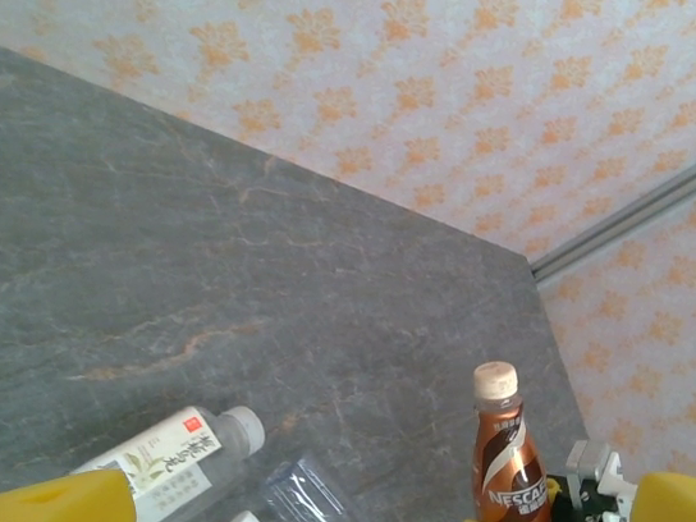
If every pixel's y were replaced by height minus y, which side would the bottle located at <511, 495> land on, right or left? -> right
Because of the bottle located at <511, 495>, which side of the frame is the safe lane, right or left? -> left
